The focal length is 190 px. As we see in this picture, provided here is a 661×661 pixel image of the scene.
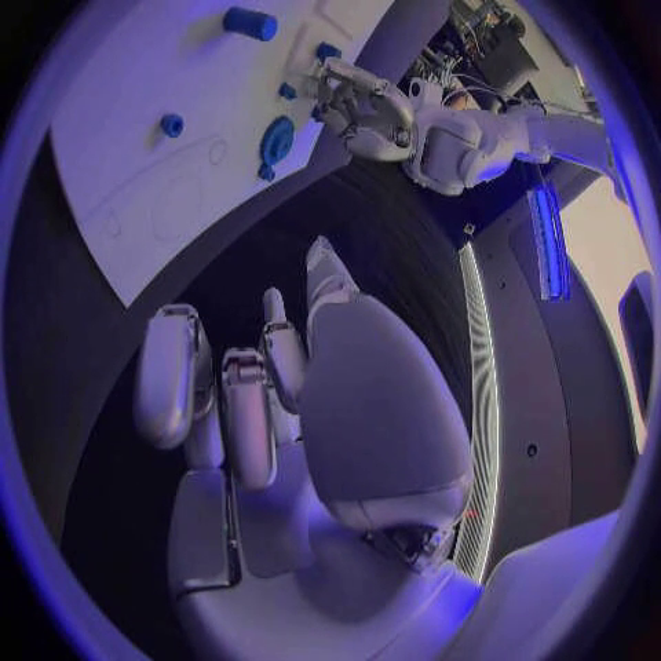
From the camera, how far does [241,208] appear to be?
0.268 metres

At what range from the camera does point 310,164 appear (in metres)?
0.377

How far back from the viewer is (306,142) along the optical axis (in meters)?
0.279

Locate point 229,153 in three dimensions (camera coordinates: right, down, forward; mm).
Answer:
(-107, -159, 154)

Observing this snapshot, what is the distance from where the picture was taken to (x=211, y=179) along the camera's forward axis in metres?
0.158

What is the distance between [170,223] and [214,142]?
8.0 cm

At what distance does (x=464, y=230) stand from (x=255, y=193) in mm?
3018

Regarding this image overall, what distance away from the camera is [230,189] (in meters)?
0.200

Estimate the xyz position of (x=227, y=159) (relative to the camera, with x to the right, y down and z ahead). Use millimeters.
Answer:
(-111, -156, 159)

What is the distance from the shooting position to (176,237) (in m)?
0.161

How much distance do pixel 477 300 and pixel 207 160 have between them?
2262 millimetres

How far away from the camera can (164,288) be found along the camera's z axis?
19.3 cm

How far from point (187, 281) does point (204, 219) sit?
0.314ft

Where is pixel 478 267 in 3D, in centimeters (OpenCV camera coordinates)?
(191.9, -62.9, 180.3)

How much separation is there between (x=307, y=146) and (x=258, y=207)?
13.8 cm

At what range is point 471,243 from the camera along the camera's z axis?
211.3 centimetres

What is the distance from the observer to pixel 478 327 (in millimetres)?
1409
